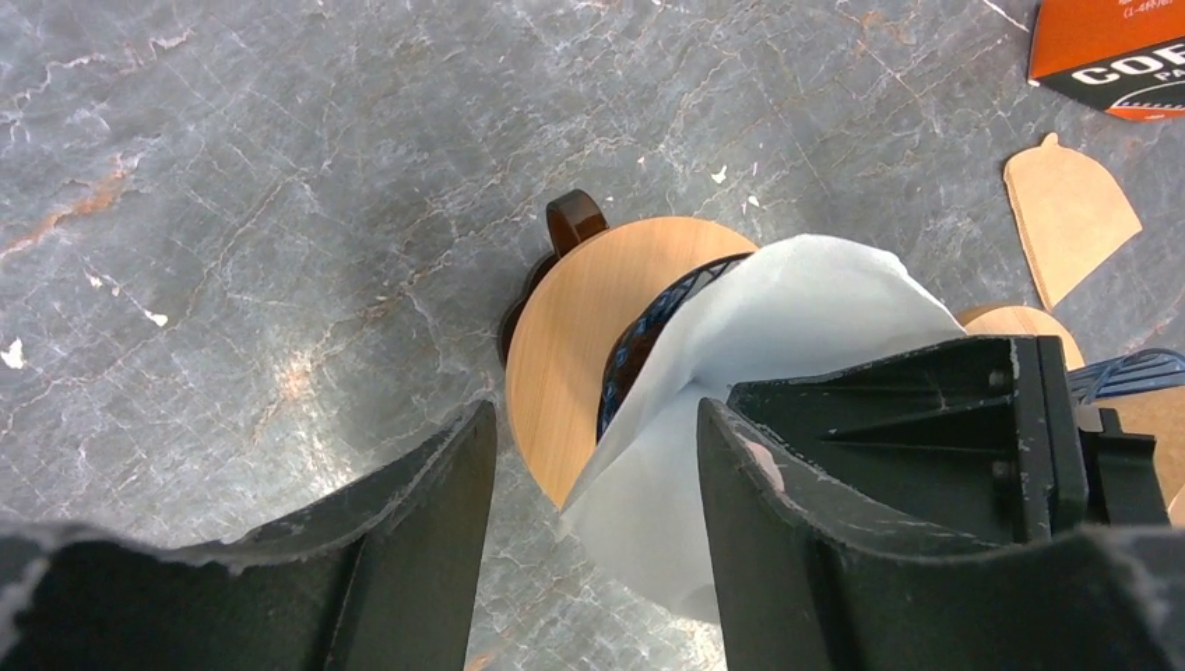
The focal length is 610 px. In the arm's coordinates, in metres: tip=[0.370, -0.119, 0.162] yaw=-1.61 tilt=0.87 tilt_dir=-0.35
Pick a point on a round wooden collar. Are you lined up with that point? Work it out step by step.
Round wooden collar: pixel (607, 278)
Going straight down, the gripper lands at: (538, 382)
Error right in the image ~ 0.025 m
Error up in the image ~ 0.034 m
Image right, in the arm's axes = (cos(yaw), sin(yaw)) = (cos(-1.61), sin(-1.61)) = (-0.039, -0.999)
Image up, in the arm's axes = (-sin(yaw), cos(yaw)) = (0.999, -0.039)
Move = error right * image right + error up * image up = 0.025 * (-0.039, -0.999) + 0.034 * (0.999, -0.039) = (0.033, -0.026) m
Target = tip + move = (0.370, -0.119) + (0.033, -0.026) = (0.403, -0.145) m
Length of the move = sqrt(0.033**2 + (-0.026)**2) = 0.042 m
Lined up (within 0.02 m)? 0.042 >= 0.02, so no
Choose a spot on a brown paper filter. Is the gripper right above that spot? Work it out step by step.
Brown paper filter: pixel (1072, 208)
Going straight down, the gripper lands at: (538, 382)
Error right in the image ~ 0.412 m
Error up in the image ~ 0.087 m
Image right, in the arm's axes = (cos(yaw), sin(yaw)) = (cos(-1.61), sin(-1.61)) = (-0.039, -0.999)
Image up, in the arm's axes = (-sin(yaw), cos(yaw)) = (0.999, -0.039)
Move = error right * image right + error up * image up = 0.412 * (-0.039, -0.999) + 0.087 * (0.999, -0.039) = (0.071, -0.415) m
Target = tip + move = (0.370, -0.119) + (0.071, -0.415) = (0.441, -0.534) m
Length of the move = sqrt(0.071**2 + (-0.415)**2) = 0.421 m
Lined up (within 0.02 m)? 0.421 >= 0.02, so no
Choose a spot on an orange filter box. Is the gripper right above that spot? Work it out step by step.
Orange filter box: pixel (1108, 42)
Going straight down, the gripper lands at: (538, 382)
Error right in the image ~ 0.356 m
Error up in the image ~ 0.175 m
Image right, in the arm's axes = (cos(yaw), sin(yaw)) = (cos(-1.61), sin(-1.61)) = (-0.039, -0.999)
Image up, in the arm's axes = (-sin(yaw), cos(yaw)) = (0.999, -0.039)
Move = error right * image right + error up * image up = 0.356 * (-0.039, -0.999) + 0.175 * (0.999, -0.039) = (0.161, -0.362) m
Target = tip + move = (0.370, -0.119) + (0.161, -0.362) = (0.531, -0.481) m
Length of the move = sqrt(0.161**2 + (-0.362)**2) = 0.396 m
Lined up (within 0.02 m)? 0.396 >= 0.02, so no
